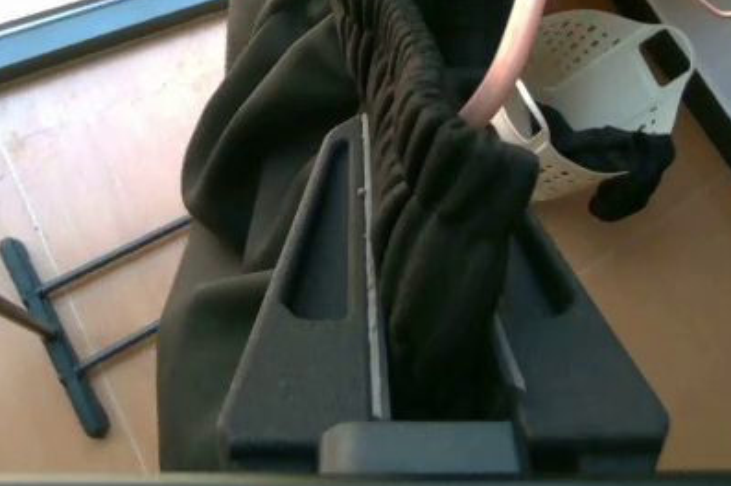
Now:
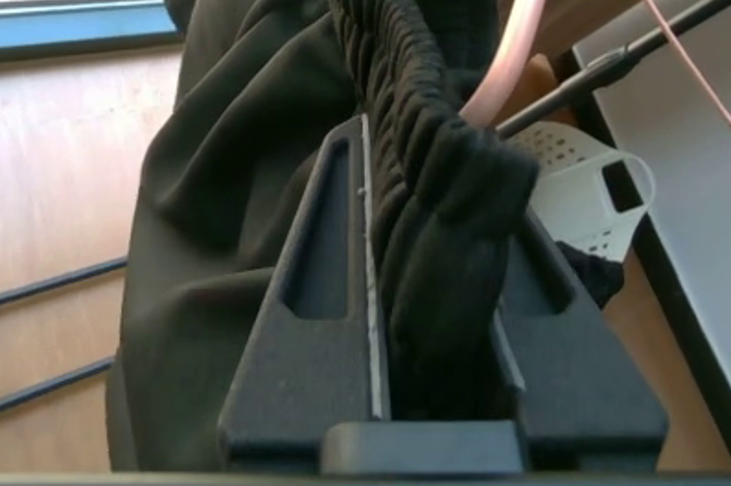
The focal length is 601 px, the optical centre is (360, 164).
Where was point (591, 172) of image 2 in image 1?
[628, 51]
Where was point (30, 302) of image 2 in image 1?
[129, 260]
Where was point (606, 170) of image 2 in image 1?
[644, 46]
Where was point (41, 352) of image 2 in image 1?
[146, 300]
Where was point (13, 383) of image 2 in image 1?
[129, 328]
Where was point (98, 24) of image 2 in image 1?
[136, 10]
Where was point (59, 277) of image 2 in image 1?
[148, 235]
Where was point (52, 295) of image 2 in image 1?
[146, 251]
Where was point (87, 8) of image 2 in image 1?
out of view
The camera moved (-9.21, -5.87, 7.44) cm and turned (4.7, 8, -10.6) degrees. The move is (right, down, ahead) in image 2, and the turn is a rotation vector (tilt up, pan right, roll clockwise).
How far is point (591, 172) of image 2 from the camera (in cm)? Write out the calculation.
In image 1: (628, 51)
Lens distortion: small
With the camera's turn undone = (628, 51) rotated by (-4.7, -8, 10.6) degrees = (542, 146)
Disparity in x = 542 - 591 = -49 px
Pixels from centre = 542 - 360 = 182 px
Depth = (focal length * move right - pixels from centre * move ahead) / disparity = (601 * (-9.21) - 182 * 7.44) / (-49) = (-5535.21 - 1354.08) / (-49) = -6889.29 / (-49) = 140.6 cm
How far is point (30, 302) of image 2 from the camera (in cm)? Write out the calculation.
In image 1: (129, 260)
Lens distortion: small
With the camera's turn undone = (129, 260) rotated by (-4.7, -8, 10.6) degrees = (3, 263)
Disparity in y = 263 - 302 = -39 px
Pixels from centre = 263 - 164 = 99 px
Depth = (focal length * move down - pixels from centre * move ahead) / disparity = (601 * (-5.87) - 99 * 7.44) / (-39) = (-3527.87 - 736.56) / (-39) = -4264.43 / (-39) = 109.3 cm
